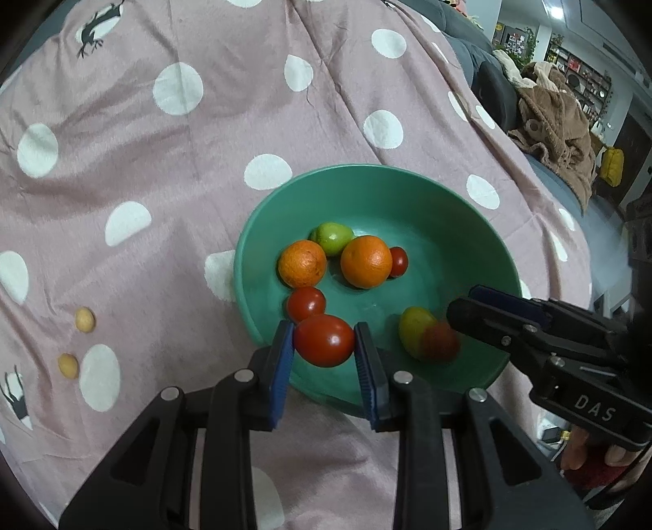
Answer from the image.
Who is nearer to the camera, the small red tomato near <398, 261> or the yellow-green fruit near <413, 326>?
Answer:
Looks like the yellow-green fruit.
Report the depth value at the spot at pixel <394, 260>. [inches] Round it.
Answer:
That's 9 inches.
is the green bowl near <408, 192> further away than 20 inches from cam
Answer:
No.
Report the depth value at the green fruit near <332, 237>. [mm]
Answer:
225 millimetres from the camera.
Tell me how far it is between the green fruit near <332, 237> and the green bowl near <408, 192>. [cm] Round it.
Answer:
About 9 centimetres, straight-line.
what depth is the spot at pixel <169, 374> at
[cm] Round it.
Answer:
About 17 centimetres.
